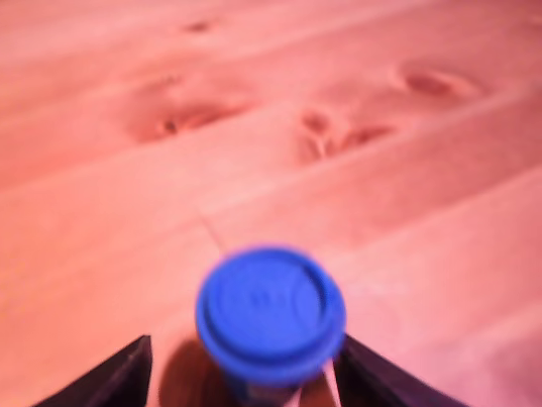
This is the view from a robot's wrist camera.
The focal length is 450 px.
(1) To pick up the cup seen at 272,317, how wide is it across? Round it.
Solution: I'd say 0.03 m.
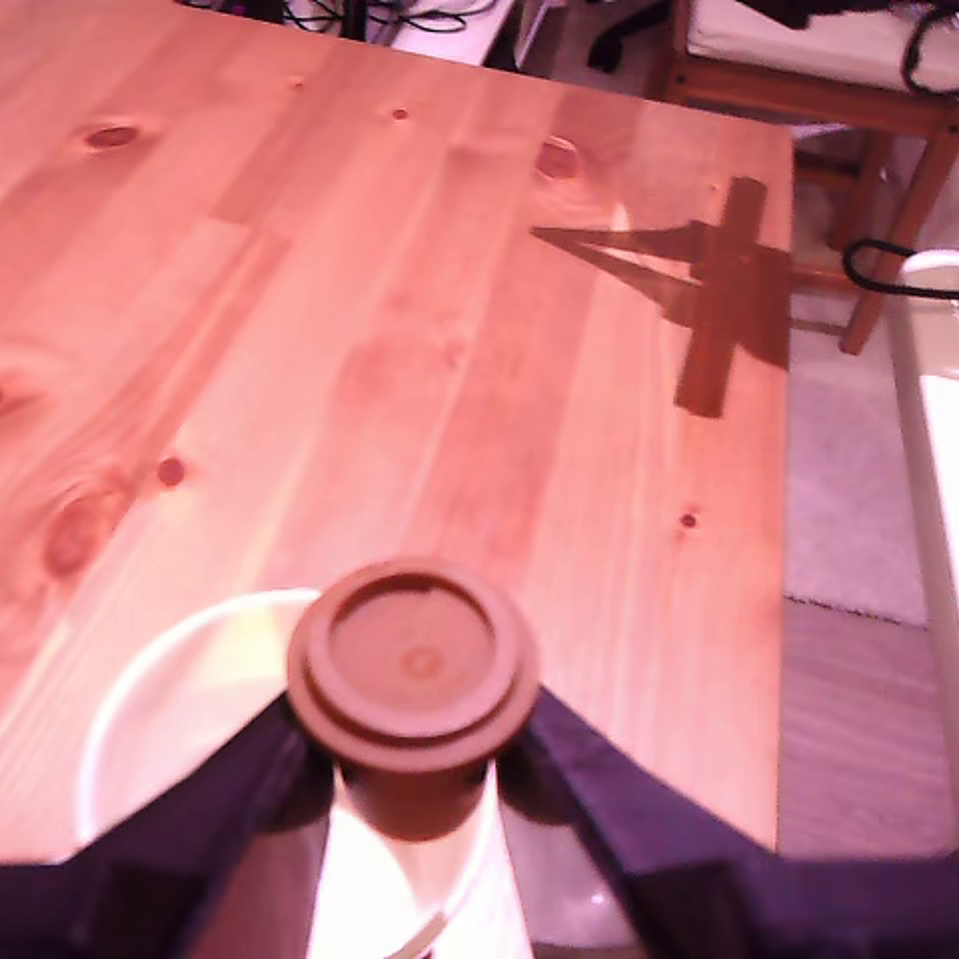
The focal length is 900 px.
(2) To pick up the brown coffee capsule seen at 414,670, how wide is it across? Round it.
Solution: I'd say 0.03 m.
